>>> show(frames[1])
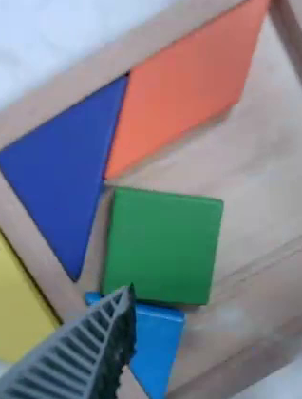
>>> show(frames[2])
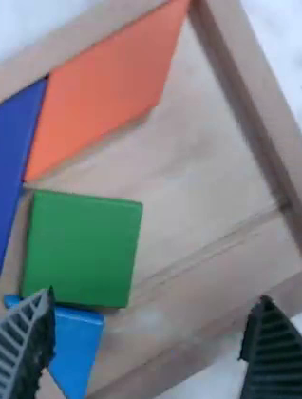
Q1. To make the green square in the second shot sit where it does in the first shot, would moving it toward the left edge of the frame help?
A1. no

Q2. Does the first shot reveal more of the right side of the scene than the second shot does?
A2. no

